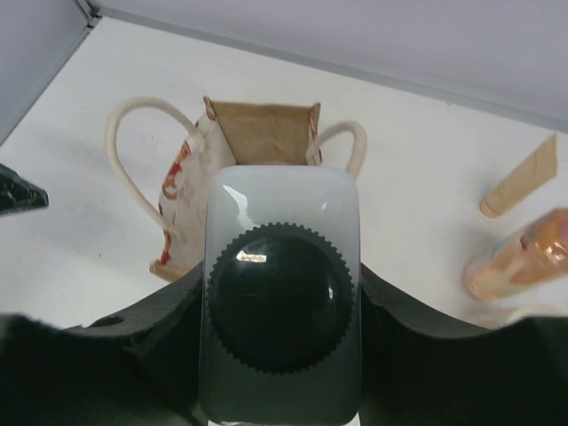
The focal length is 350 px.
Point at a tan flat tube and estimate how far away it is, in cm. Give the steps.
Location: (519, 182)
Edges: (514, 168), (534, 190)
Span in pixels = √((534 − 514)² + (190 − 168)²) = 30 px
Actual span ≈ 3.3 cm
Distance from the camera = focal length × actual span ÷ span in pixels = 350 × 3.3 ÷ 30 = 38.5 cm
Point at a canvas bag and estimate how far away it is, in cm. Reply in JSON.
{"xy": [262, 133], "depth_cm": 45.0}
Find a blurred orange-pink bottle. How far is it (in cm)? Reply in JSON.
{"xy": [524, 257], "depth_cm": 31.6}
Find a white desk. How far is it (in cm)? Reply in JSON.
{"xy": [417, 160], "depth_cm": 51.4}
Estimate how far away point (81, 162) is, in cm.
57.1
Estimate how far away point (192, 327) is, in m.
0.09
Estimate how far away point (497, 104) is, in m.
0.55
